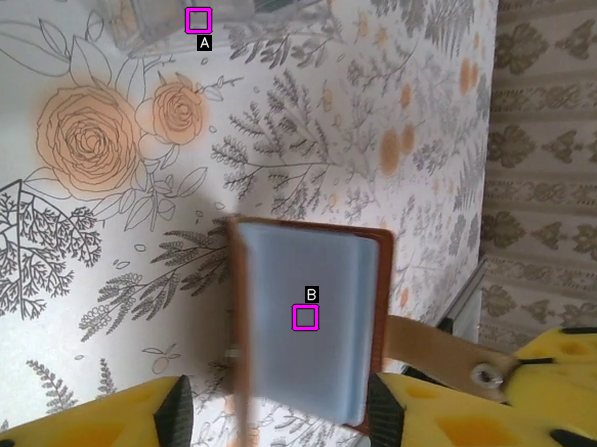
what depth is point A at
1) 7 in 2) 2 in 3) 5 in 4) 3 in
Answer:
1
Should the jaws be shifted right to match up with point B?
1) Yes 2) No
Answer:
1
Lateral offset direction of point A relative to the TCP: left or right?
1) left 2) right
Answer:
1
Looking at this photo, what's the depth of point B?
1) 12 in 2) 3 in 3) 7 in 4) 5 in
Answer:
3
